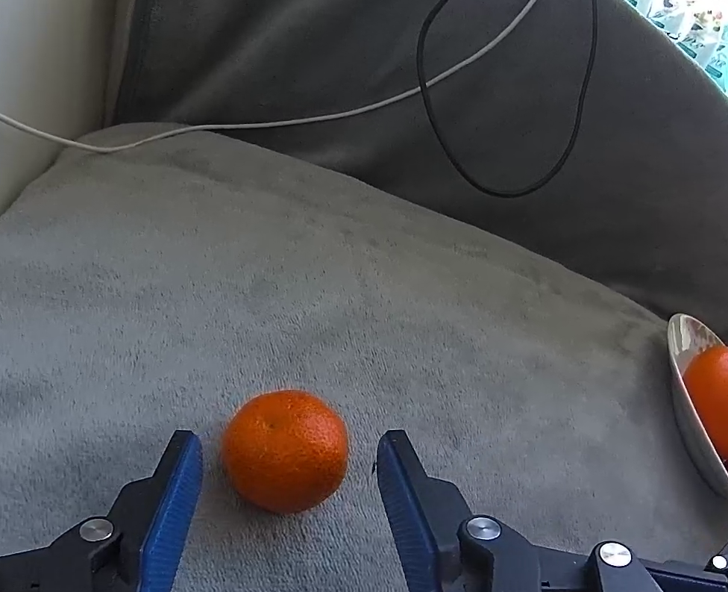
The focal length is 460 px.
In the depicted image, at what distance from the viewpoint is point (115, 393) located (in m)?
0.13

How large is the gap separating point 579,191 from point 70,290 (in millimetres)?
326

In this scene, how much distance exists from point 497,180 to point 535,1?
128 mm

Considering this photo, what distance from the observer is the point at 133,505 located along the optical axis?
7.4 cm

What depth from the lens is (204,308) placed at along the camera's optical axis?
16.8cm

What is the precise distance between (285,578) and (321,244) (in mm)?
152

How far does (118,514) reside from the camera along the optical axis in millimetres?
71

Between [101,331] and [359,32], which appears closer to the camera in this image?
[101,331]

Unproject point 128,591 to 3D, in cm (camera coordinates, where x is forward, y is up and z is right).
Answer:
(5.6, -4.8, -3.6)

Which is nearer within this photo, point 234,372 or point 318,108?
point 234,372

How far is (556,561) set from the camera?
7.2 centimetres

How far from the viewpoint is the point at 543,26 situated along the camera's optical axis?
22.8 centimetres

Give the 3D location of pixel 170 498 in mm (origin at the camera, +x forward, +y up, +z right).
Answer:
(80, -41, -38)

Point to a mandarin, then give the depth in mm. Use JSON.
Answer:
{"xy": [284, 450], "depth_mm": 116}

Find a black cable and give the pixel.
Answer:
(593, 39)

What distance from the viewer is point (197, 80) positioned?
24.7 centimetres

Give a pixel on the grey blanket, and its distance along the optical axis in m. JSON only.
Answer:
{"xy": [151, 290], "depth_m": 0.163}

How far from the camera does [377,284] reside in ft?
0.72

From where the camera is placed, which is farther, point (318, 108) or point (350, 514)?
point (318, 108)

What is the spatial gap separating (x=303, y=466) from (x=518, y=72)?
0.26 metres
